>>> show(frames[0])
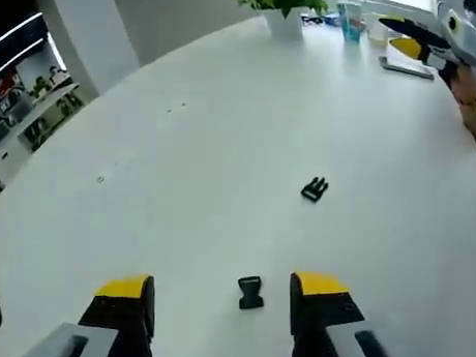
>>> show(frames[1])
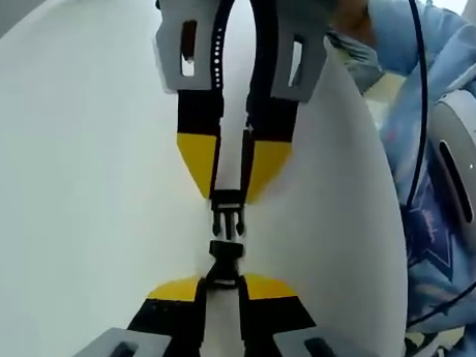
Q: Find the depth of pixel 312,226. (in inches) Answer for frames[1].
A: Roughly 5.7 inches from the viewpoint.
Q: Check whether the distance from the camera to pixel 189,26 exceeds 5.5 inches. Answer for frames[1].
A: no
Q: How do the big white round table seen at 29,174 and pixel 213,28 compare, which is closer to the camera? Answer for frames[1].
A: It's pixel 213,28.
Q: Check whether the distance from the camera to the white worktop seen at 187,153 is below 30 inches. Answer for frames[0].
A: yes
